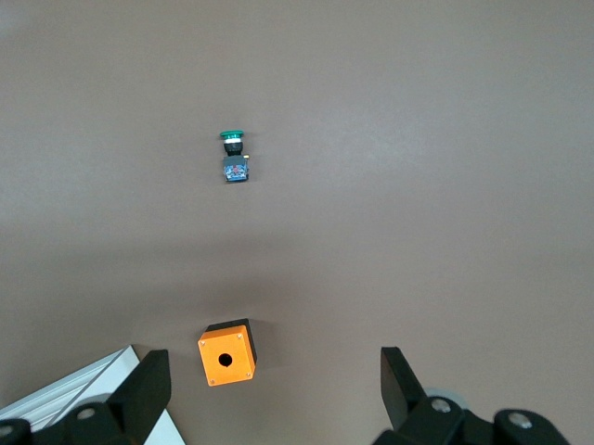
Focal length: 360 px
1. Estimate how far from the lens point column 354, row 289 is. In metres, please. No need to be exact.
0.61 m
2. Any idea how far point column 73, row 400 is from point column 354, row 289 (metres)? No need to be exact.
0.43 m
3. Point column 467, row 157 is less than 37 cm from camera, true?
no
